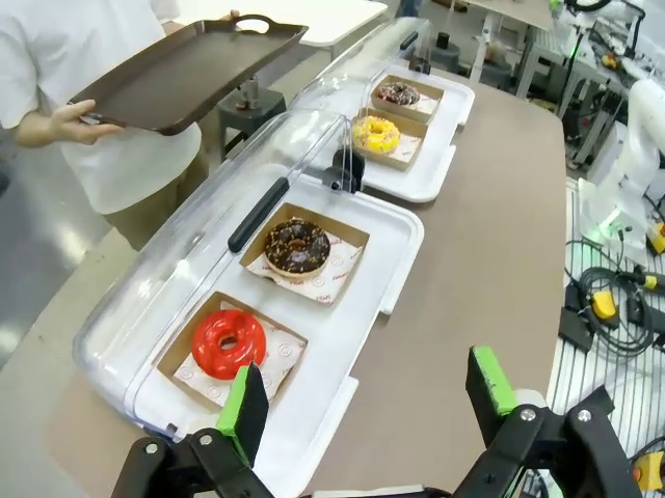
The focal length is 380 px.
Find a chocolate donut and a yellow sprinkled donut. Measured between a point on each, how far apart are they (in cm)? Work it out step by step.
Chocolate donut: at (296, 249), depth ≈ 51.8 cm
Yellow sprinkled donut: at (375, 134), depth ≈ 67.1 cm
Difference across the image ≈ 25.2 cm
Depth difference = 67.1 - 51.8 = 15.3 cm
Straight-line distance = √(difference across the image² + depth difference²) = √(25.2² + 15.3²) = 29.5 cm
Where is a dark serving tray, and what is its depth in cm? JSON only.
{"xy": [171, 83], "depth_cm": 53.2}
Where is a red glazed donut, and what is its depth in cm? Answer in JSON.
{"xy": [230, 339], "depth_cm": 44.5}
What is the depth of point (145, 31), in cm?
60.1
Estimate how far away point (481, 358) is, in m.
0.12
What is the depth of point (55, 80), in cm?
50.2
